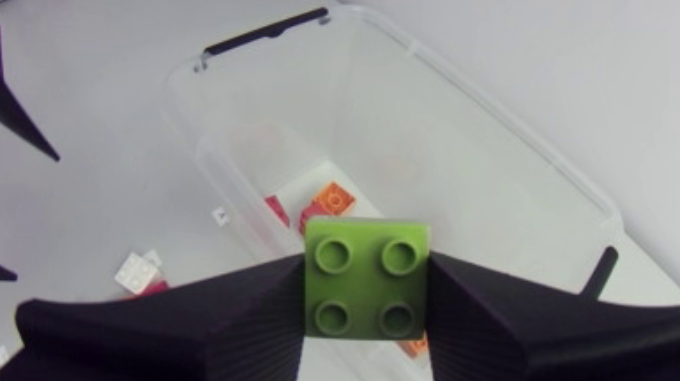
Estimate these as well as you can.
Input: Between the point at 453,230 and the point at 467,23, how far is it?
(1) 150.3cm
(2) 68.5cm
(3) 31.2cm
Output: (3) 31.2cm
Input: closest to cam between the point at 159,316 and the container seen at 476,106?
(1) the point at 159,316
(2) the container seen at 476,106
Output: (1) the point at 159,316
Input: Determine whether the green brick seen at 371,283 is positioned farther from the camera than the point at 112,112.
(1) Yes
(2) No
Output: (2) No
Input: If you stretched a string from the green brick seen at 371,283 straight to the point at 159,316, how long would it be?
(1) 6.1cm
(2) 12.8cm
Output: (1) 6.1cm
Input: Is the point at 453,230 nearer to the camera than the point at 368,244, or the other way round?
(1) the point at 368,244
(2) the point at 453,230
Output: (1) the point at 368,244
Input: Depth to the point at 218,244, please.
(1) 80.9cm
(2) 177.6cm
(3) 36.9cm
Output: (3) 36.9cm
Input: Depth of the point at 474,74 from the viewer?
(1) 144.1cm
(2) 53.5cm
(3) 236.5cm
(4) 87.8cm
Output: (2) 53.5cm
